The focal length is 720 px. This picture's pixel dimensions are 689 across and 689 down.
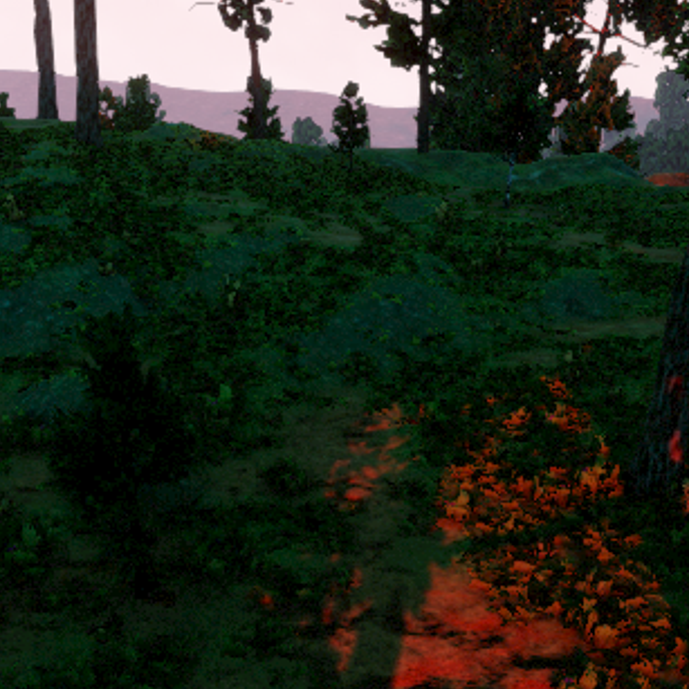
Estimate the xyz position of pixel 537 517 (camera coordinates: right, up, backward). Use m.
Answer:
(2.99, -2.68, -10.62)

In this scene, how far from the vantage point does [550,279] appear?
20777 millimetres

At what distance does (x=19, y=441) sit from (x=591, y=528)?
961 cm

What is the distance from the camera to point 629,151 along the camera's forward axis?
5275cm

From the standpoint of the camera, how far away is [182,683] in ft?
24.4

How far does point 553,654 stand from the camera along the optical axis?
8.02 m

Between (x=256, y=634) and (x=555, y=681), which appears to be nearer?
(x=555, y=681)

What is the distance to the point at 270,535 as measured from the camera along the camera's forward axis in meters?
10.5

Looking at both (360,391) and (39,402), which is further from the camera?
(360,391)

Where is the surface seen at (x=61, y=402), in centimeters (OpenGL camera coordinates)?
(-505, -115, -1332)

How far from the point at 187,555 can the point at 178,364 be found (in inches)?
255

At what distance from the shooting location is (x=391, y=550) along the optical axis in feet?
33.1

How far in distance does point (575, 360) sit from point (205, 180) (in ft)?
67.2

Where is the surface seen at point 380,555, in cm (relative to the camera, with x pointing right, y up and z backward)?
(53, -306, -997)

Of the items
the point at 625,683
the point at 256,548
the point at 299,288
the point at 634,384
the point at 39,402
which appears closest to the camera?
the point at 625,683

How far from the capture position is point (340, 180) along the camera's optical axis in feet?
108

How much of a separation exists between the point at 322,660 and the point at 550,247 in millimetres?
18171

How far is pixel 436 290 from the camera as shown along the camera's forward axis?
771 inches

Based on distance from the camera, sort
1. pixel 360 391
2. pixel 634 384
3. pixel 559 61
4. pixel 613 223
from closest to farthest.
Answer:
pixel 634 384 < pixel 360 391 < pixel 613 223 < pixel 559 61

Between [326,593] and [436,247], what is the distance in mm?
15320

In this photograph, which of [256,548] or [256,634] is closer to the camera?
[256,634]

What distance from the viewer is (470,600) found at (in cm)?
901

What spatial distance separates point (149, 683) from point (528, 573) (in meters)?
5.13
